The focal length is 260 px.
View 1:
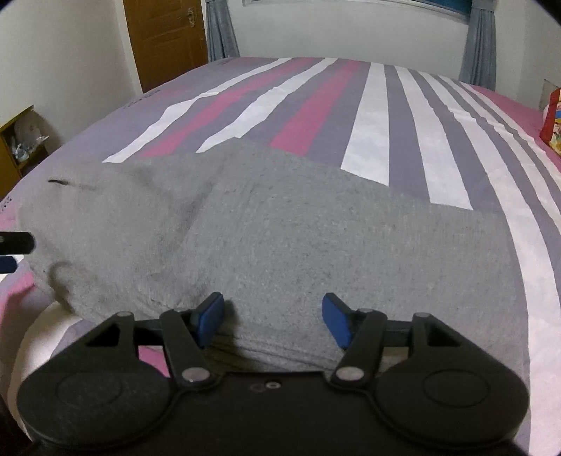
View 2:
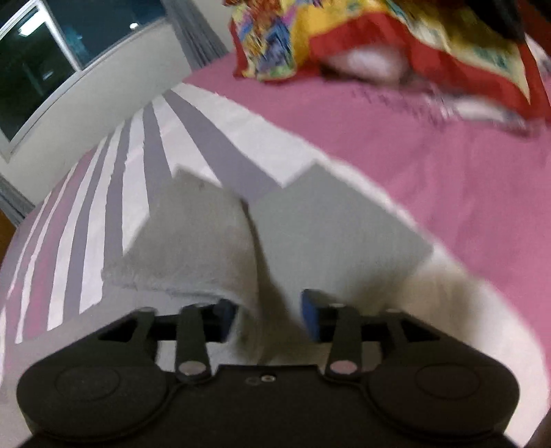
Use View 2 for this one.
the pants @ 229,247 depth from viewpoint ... 7.4 inches
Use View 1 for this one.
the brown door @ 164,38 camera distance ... 62.7 inches
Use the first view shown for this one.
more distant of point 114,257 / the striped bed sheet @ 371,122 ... the striped bed sheet @ 371,122
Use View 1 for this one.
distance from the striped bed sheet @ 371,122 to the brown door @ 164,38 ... 89.3 inches
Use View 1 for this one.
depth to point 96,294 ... 6.5 inches
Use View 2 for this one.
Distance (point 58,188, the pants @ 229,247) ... 41.0 inches
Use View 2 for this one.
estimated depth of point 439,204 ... 7.0 inches
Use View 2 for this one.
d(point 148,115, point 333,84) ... 24.8 inches
